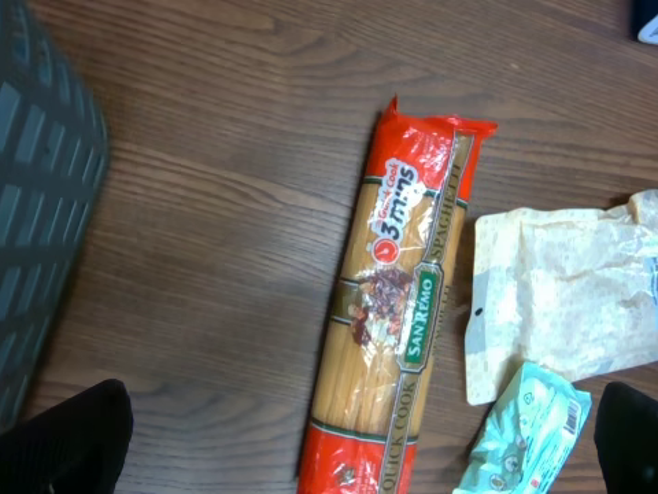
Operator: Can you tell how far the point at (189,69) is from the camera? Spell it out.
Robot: thirty-four centimetres
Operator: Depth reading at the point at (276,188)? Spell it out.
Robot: thirty-four centimetres
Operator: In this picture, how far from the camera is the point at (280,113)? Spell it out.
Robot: thirty-four centimetres
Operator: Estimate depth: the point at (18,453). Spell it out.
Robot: seven centimetres
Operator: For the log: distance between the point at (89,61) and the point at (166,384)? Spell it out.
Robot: twenty-four centimetres
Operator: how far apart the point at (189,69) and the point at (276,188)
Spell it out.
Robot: eleven centimetres
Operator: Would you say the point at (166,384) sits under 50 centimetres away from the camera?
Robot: yes
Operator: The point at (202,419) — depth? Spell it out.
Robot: thirty-four centimetres
